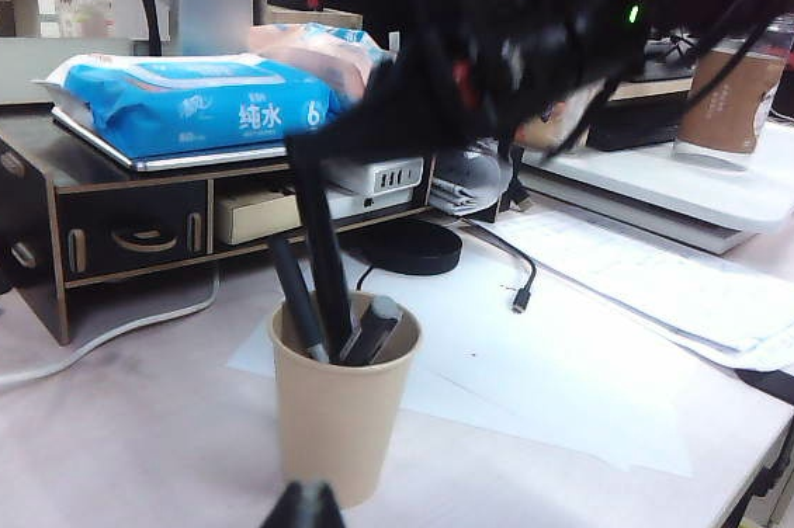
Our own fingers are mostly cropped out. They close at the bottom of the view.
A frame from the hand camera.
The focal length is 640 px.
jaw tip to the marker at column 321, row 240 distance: 21.6 cm
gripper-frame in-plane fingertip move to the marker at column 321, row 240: 1.8 cm to the left and 6.6 cm down
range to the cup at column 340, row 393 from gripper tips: 19.8 cm
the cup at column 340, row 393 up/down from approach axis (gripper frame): 12.0 cm down
